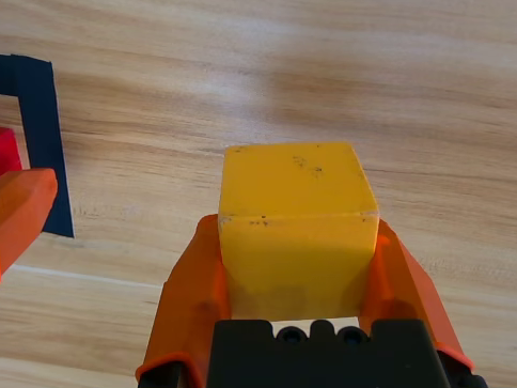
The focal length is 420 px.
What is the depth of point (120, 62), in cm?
19.6
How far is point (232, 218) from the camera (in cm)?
11.0
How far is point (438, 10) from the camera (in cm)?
17.5
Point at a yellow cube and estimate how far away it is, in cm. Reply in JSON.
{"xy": [299, 213], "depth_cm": 11.1}
